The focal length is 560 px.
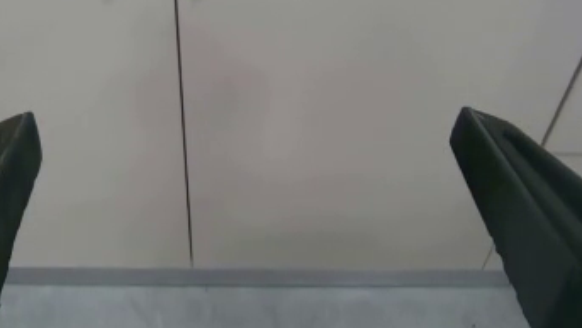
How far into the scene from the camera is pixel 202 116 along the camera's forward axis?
0.586m

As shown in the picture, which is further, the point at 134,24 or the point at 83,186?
the point at 83,186

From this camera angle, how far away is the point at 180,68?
54.4 centimetres

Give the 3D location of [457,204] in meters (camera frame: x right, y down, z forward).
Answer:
(0.199, 0.050, 0.722)

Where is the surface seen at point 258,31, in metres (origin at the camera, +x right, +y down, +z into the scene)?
(-0.033, -0.126, 0.528)

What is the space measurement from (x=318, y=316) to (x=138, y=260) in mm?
287

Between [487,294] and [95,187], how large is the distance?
2.040 feet

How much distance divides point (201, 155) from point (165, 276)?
0.303m

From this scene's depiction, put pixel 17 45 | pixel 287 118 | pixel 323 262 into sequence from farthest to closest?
pixel 323 262 > pixel 287 118 > pixel 17 45

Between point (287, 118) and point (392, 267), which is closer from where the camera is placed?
point (287, 118)

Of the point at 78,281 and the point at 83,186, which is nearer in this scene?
the point at 83,186

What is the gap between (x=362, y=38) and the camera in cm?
54.7

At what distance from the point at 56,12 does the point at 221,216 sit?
0.320 m

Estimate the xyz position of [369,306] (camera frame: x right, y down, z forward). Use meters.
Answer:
(0.113, 0.217, 0.874)

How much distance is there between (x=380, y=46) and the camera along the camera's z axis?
0.557 m

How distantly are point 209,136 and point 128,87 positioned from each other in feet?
0.348

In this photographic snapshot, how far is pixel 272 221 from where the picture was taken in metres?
0.713

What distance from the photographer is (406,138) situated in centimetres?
64.1

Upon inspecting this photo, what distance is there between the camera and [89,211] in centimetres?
66.6

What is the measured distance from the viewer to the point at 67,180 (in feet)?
2.054

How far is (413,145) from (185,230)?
296 mm

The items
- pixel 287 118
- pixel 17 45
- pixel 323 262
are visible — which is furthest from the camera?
pixel 323 262

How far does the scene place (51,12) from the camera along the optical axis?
486 millimetres
